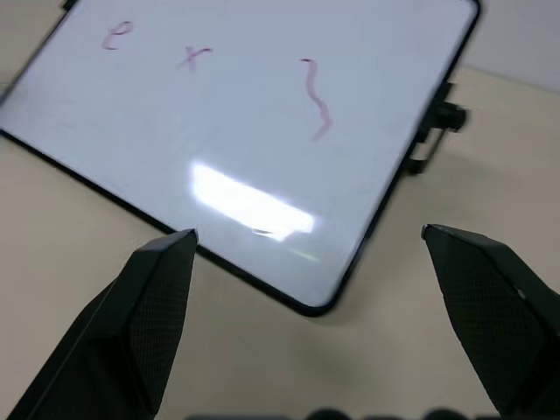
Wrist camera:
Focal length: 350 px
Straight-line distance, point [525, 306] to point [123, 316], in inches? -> 2.9 in
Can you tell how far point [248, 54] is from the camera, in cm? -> 21.7 cm
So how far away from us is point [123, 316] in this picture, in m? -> 0.061 m
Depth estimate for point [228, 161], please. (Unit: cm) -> 20.0 cm
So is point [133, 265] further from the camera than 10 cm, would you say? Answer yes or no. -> No
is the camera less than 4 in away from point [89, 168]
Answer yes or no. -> No
